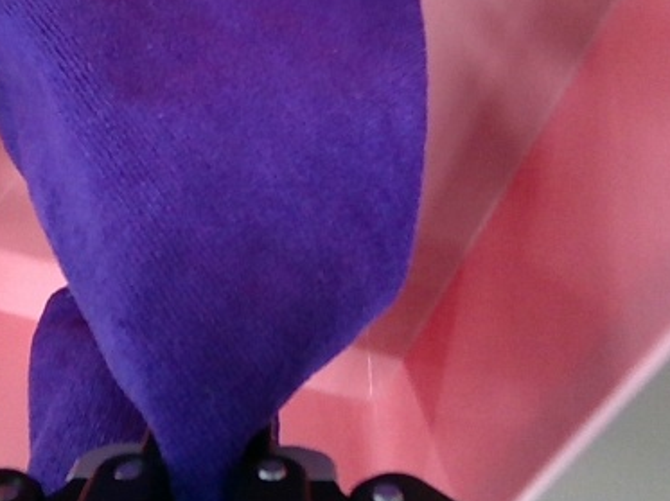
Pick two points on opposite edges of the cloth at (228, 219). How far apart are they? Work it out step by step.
Physical size: about 8.4 cm
Endpoints: (52, 245), (419, 191)
Apparent size = sqrt((419 - 52)^2 + (245 - 191)^2) = 371 px
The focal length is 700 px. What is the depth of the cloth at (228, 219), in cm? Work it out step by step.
Depth = focal length * physical size / apparent size = 700 * 8.4 / 371 = 15.8 cm
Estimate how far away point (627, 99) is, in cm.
19.9
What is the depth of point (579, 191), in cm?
21.2
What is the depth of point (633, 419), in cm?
33.9
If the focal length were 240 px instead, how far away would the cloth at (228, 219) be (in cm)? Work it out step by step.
Depth = focal length * physical size / apparent size = 240 * 8.4 / 371 = 5.4 cm
